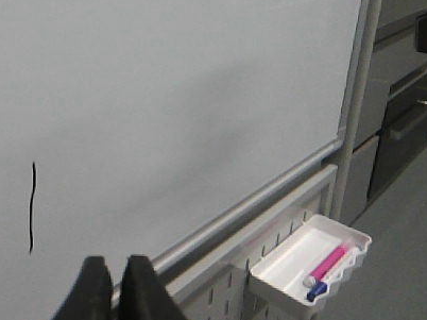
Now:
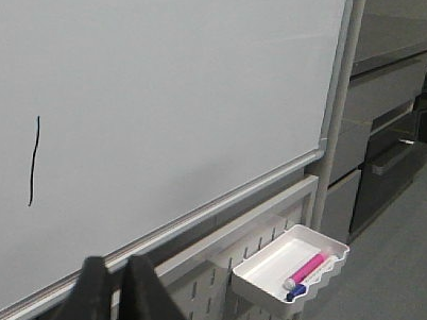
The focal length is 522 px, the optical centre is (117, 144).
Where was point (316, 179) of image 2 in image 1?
[334, 168]
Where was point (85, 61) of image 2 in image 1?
[80, 96]
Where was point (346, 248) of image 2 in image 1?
[368, 237]
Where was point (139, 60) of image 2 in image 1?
[140, 83]
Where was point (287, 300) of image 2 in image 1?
[307, 300]
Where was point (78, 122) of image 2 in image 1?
[76, 161]
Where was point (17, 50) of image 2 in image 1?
[2, 100]
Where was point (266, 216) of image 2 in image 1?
[283, 213]
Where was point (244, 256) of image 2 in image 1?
[262, 254]
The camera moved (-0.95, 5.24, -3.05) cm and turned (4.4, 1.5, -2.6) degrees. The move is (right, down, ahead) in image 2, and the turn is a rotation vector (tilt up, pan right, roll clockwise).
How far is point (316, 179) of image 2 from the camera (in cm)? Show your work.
Match in image 1: (334, 168)
Lens distortion: small
Without the rotation = (334, 168) rotated by (-4.4, -1.5, 2.6) degrees = (317, 217)
Disparity in y = 217 − 179 = 38 px
Pixels from centre = 217 − 144 = 73 px
Depth = (focal length × move down − pixels from centre × move ahead) / disparity = (522 × 5.24 − 73 × (-3.05)) / 38 = (2735.28 − (-222.65)) / 38 = 2957.93 / 38 = 77.8 cm
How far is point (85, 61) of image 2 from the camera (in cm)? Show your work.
Match in image 1: (80, 96)
Lens distortion: small
Without the rotation = (80, 96) rotated by (-4.4, -1.5, 2.6) degrees = (68, 134)
Disparity in y = 134 − 61 = 73 px
Pixels from centre = 134 − 144 = -10 px
Depth = (focal length × move down − pixels from centre × move ahead) / disparity = (522 × 5.24 − (-10) × (-3.05)) / 73 = (2735.28 − 30.5) / 73 = 2704.78 / 73 = 37.1 cm
